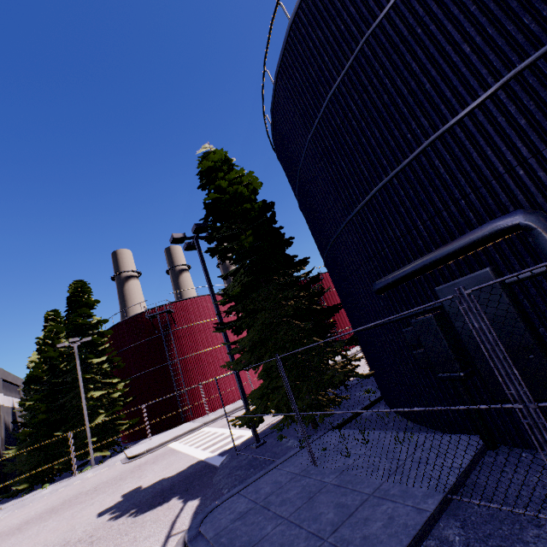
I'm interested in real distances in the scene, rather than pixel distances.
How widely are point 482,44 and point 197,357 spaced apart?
98.1ft

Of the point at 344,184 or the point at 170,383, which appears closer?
the point at 344,184

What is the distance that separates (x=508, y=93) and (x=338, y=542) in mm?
7889

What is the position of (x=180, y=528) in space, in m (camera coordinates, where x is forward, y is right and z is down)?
(7.23, -2.45, 6.74)

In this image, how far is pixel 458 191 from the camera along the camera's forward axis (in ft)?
17.5

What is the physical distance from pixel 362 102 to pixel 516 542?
8385mm

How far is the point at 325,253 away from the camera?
1068cm

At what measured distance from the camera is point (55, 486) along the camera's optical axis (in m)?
19.2

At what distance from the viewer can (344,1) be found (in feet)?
22.1

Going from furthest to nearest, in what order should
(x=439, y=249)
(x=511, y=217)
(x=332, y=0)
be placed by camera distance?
(x=332, y=0), (x=439, y=249), (x=511, y=217)

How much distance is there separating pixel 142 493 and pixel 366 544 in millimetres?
10956

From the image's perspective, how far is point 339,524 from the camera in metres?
4.76

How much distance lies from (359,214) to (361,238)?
65cm

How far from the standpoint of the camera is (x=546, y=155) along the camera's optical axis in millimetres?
4348

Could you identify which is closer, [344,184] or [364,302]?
[344,184]

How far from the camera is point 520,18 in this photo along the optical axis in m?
4.46

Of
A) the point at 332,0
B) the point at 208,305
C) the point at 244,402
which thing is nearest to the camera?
the point at 332,0

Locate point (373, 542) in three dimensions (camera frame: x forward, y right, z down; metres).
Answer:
(4.11, 1.50, 4.04)

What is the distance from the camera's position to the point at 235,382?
2984cm

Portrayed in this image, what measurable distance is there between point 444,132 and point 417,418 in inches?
286

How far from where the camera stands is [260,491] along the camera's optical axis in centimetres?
699

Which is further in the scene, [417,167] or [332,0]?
[332,0]

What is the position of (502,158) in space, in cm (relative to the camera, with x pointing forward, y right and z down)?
(477, 398, -200)
